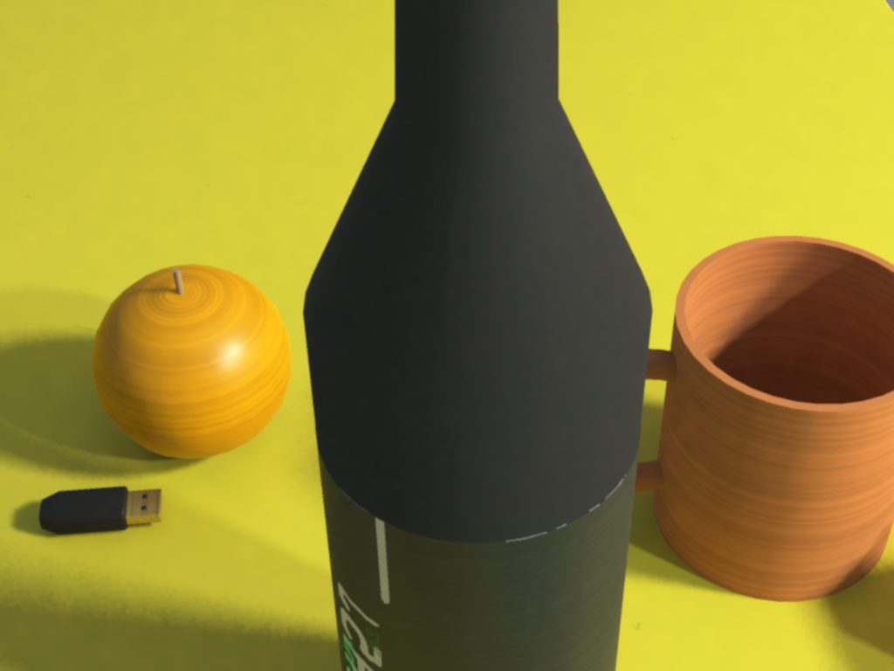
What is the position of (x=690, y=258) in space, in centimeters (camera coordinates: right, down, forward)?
(10.3, -3.3, 62.2)

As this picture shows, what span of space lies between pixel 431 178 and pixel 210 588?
25.9 centimetres

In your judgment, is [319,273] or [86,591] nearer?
[319,273]

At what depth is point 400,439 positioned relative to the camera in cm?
30.1

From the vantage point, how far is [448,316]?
0.29m

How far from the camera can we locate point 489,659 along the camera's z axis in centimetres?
34.6

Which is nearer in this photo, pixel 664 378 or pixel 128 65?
pixel 664 378

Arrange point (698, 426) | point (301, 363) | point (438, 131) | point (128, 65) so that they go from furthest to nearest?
point (128, 65)
point (301, 363)
point (698, 426)
point (438, 131)

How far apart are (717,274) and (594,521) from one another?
17.9 centimetres

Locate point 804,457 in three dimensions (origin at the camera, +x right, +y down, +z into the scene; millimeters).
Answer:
(107, 37, 443)

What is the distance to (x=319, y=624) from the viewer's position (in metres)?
0.49

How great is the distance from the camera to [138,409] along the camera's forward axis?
19.86 inches

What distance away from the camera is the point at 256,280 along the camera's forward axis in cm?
61.6

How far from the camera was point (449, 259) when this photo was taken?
28.3cm

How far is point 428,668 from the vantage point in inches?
13.87

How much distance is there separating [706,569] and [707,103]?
0.947ft

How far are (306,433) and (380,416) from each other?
254 millimetres
